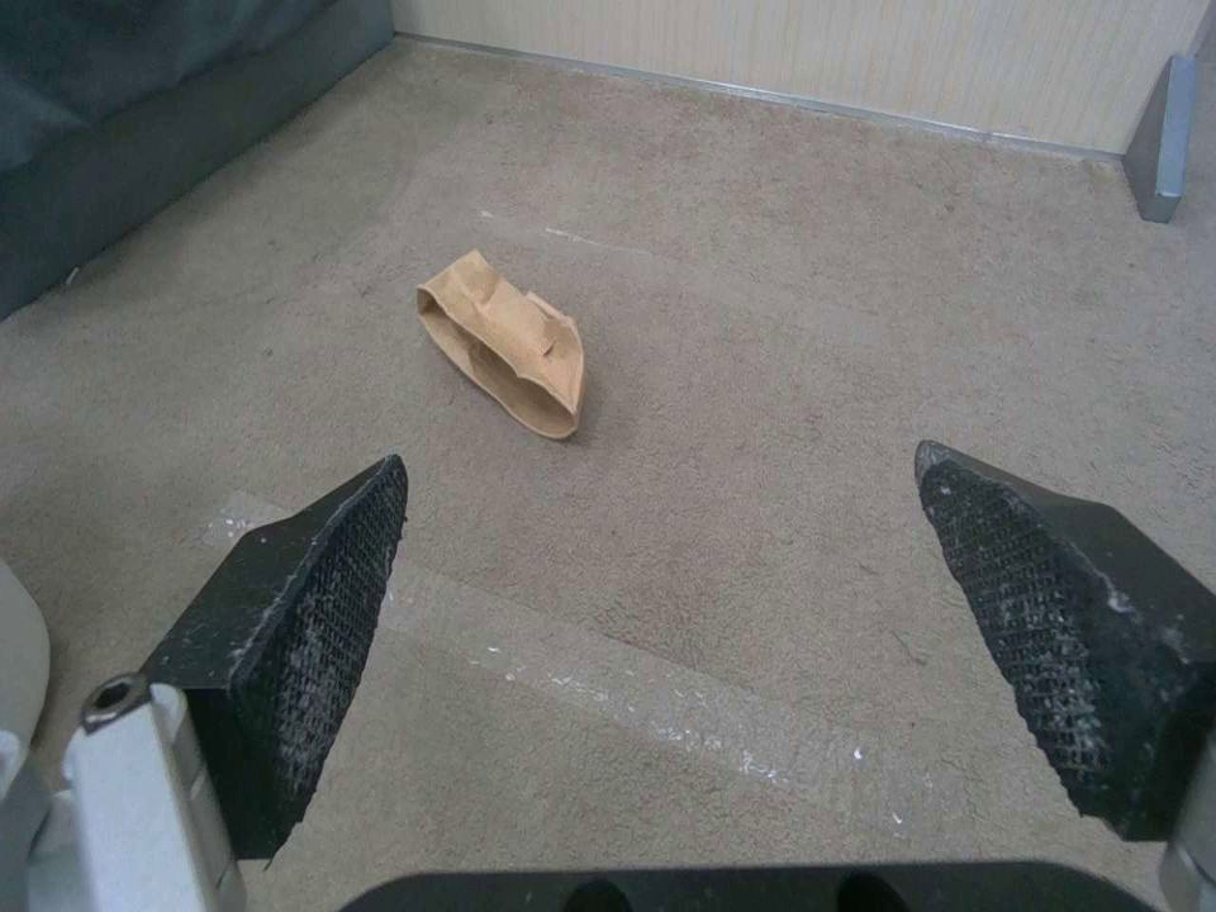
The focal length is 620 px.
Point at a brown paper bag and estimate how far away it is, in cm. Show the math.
Position in the image: (504, 337)
Edge pixels: (438, 275), (581, 402)
Apparent size = sqrt((581 - 438)**2 + (402 - 275)**2) = 191 px
Actual size ~ 18.3 cm
Depth = focal length * actual size / apparent size = 620 * 18.3 / 191 = 59.4 cm
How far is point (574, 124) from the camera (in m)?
0.93
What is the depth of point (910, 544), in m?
0.50
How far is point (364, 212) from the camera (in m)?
0.79
